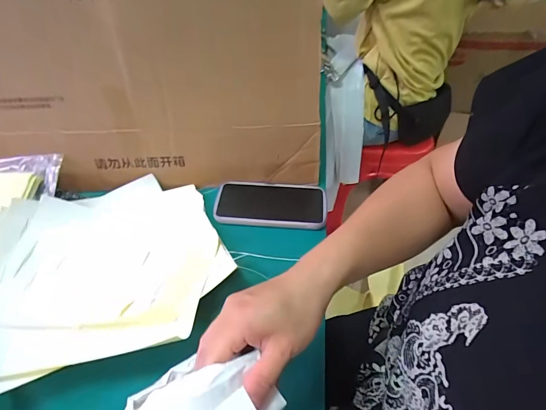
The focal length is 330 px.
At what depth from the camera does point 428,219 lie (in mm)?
330

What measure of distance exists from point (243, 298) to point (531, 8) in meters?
1.640

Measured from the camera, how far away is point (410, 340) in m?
0.250

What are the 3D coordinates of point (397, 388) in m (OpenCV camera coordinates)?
(0.099, 0.147, 0.261)

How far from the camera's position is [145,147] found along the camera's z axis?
0.522m

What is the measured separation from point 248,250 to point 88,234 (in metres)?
0.245

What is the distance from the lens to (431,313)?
23.6cm

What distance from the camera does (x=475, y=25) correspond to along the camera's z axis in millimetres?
1213

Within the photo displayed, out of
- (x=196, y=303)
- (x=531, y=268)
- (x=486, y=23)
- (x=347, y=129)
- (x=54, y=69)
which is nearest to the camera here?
(x=531, y=268)

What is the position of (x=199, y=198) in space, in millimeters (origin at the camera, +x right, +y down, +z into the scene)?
(-119, -10, 532)

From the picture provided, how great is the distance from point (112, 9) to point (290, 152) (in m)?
0.316

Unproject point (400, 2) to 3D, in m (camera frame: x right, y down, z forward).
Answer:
(0.281, -0.446, 0.721)

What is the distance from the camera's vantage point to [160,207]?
529mm

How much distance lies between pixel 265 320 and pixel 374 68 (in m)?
0.846

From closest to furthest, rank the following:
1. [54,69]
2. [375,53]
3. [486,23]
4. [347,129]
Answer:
[54,69]
[375,53]
[347,129]
[486,23]

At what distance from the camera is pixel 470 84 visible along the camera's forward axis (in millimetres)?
1208

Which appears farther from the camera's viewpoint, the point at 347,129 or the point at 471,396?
the point at 347,129

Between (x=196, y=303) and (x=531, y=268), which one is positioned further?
(x=196, y=303)

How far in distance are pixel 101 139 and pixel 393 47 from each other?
0.685m

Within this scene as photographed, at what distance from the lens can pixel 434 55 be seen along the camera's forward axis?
32.03 inches

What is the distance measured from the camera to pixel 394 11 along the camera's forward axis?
0.743 metres

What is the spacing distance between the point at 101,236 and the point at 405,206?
16.79 inches

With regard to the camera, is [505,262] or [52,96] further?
[52,96]
